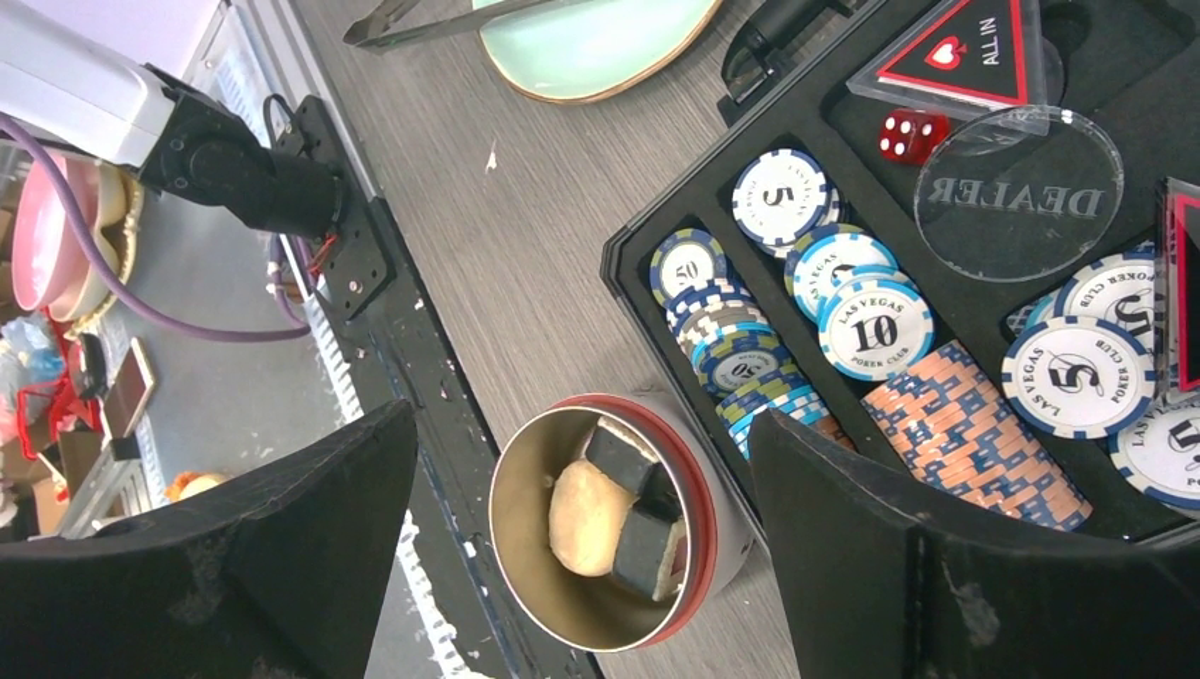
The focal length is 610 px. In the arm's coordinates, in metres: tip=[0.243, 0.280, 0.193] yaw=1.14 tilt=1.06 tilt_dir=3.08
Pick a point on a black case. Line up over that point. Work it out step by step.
Black case: at (1122, 41)
Where the gripper would land: (786, 407)
Error right in the image ≈ 0.127 m
Error up in the image ≈ 0.120 m
Image right, in the arm's axes = (cos(yaw), sin(yaw)) = (cos(1.14), sin(1.14)) = (0.418, 0.909)
Image up, in the arm's axes = (-sin(yaw), cos(yaw)) = (-0.909, 0.418)
Move = error right * image right + error up * image up = 0.127 * (0.418, 0.909) + 0.120 * (-0.909, 0.418) = (-0.056, 0.166) m
New position = tip + move = (0.243, 0.280) + (-0.056, 0.166) = (0.187, 0.446) m
Distance to move = sqrt((-0.056)^2 + 0.166^2) = 0.175 m
Lined up to begin with (within 0.02 m)? 0.175 >= 0.02, so no
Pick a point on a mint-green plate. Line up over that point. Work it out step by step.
Mint-green plate: at (576, 50)
Where the gripper would land: (786, 407)
Error right in the image ≈ -0.109 m
Error up in the image ≈ 0.209 m
Image right, in the arm's axes = (cos(yaw), sin(yaw)) = (cos(1.14), sin(1.14)) = (0.418, 0.909)
Image up, in the arm's axes = (-sin(yaw), cos(yaw)) = (-0.909, 0.418)
Move = error right * image right + error up * image up = -0.109 * (0.418, 0.909) + 0.209 * (-0.909, 0.418) = (-0.236, -0.012) m
New position = tip + move = (0.243, 0.280) + (-0.236, -0.012) = (0.007, 0.268) m
Distance to move = sqrt((-0.236)^2 + (-0.012)^2) = 0.236 m
Lined up to begin with (within 0.02 m)? 0.236 >= 0.02, so no
